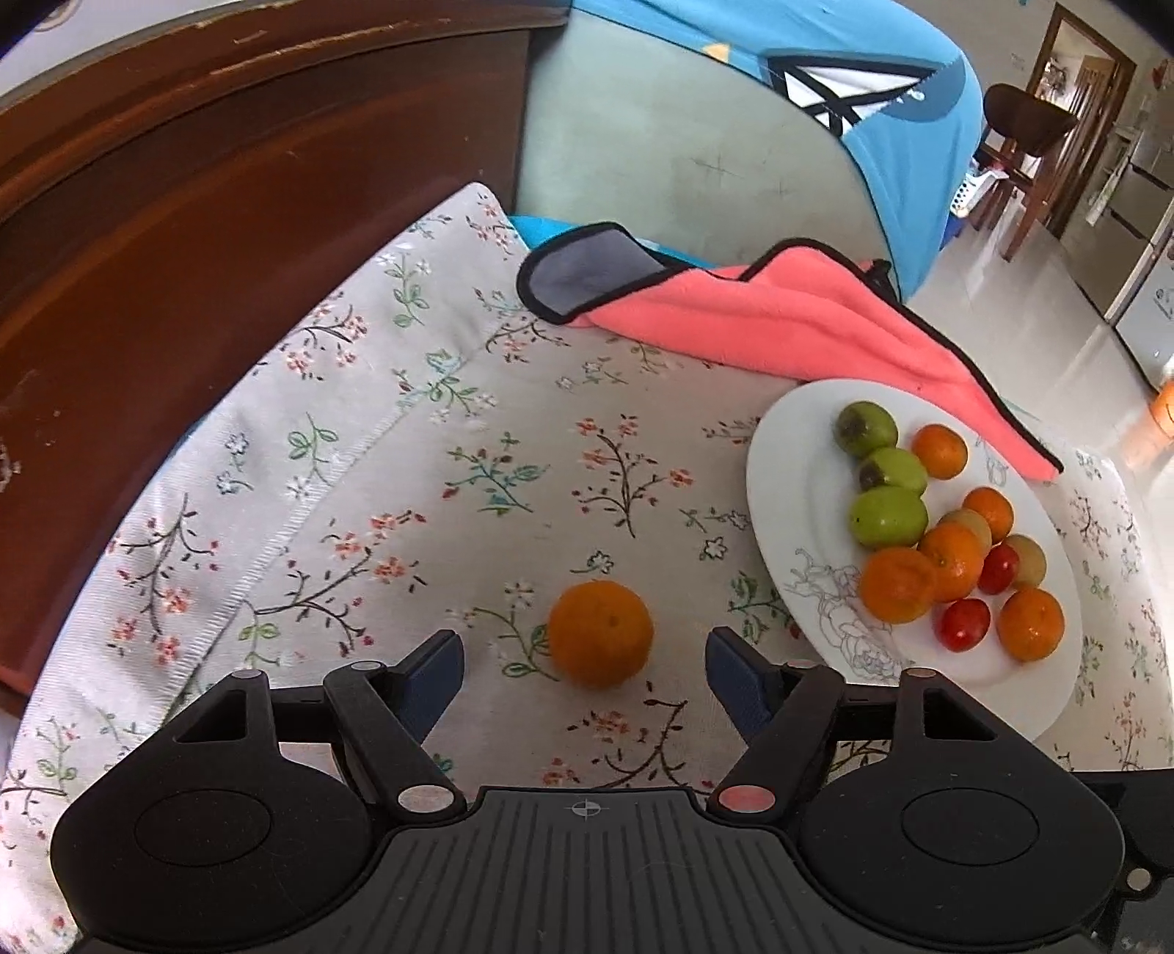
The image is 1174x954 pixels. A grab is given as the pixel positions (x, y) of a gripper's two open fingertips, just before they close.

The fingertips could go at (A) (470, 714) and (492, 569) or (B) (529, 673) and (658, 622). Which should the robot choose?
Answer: B

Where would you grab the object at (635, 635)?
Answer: [[517, 615], [675, 671]]

